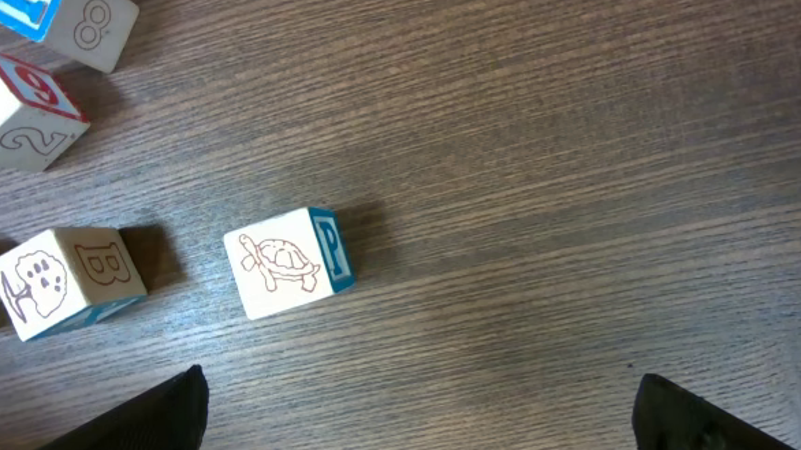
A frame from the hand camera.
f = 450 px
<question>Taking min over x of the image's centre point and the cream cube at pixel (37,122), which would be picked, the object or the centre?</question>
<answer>the object</answer>
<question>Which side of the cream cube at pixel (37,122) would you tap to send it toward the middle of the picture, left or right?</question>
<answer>left</answer>
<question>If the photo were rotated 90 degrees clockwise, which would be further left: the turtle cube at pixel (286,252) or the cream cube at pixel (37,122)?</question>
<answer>the turtle cube</answer>
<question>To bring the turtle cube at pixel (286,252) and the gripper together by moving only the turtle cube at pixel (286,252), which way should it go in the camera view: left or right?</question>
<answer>right</answer>
